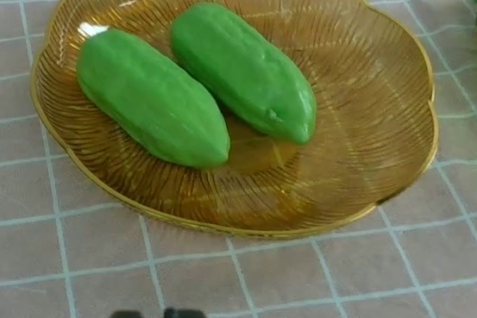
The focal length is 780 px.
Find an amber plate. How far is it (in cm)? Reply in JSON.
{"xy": [289, 190], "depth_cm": 46.6}
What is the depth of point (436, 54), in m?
0.555
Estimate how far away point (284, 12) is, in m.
0.548
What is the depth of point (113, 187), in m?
0.449
